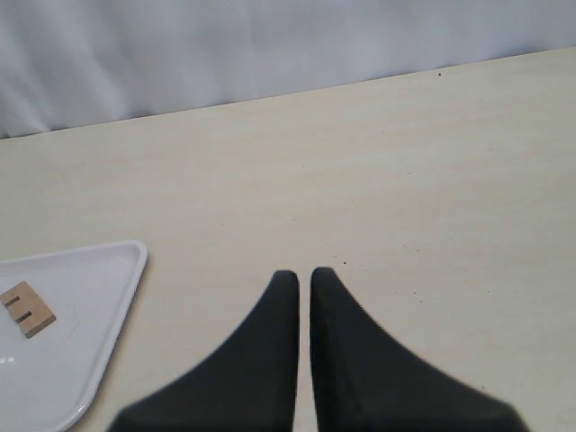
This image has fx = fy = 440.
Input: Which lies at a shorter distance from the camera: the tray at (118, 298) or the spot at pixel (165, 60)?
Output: The tray at (118, 298).
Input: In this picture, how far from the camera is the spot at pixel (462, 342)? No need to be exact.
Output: About 30 cm.
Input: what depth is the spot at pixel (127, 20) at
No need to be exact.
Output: About 63 cm.
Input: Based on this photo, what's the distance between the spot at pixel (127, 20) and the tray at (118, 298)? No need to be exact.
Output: About 42 cm.
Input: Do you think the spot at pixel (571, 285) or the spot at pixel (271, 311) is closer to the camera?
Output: The spot at pixel (271, 311).
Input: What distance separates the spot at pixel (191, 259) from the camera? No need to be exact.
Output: About 42 cm.
